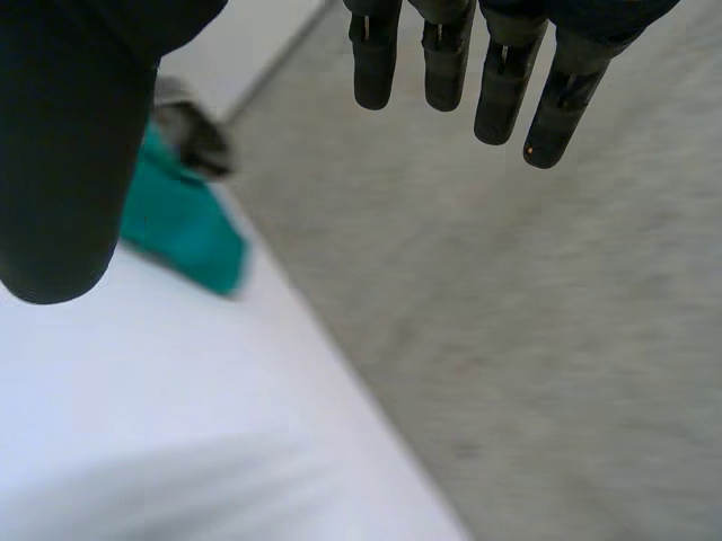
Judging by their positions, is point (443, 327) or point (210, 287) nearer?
point (210, 287)

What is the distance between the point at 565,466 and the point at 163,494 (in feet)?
1.57

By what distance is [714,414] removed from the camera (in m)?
0.50

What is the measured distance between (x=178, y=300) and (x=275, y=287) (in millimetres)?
254

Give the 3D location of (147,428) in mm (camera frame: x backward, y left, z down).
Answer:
(-321, 153, 118)

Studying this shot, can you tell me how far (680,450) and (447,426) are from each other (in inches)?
10.73

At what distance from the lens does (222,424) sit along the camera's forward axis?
1.261 ft

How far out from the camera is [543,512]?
0.55m

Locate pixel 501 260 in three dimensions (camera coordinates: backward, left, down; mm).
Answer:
(-637, -207, -8)

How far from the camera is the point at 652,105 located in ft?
1.93

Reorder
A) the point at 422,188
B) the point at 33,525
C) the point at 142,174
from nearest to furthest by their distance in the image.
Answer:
the point at 33,525, the point at 142,174, the point at 422,188

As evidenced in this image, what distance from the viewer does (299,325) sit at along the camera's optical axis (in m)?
0.68

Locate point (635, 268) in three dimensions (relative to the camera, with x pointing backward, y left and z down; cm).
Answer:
(-56.0, -35.4, 0.3)

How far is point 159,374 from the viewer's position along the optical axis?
37.2 cm

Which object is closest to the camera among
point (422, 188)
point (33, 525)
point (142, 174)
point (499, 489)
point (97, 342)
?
point (33, 525)

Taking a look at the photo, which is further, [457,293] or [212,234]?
[457,293]

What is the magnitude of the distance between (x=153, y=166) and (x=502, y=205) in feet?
1.53

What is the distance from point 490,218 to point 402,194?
150mm

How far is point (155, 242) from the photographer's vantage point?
46.9cm

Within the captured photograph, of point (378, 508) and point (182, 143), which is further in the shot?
point (182, 143)

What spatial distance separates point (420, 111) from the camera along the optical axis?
74.4cm

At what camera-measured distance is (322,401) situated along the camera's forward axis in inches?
21.80

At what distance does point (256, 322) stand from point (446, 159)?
388 millimetres
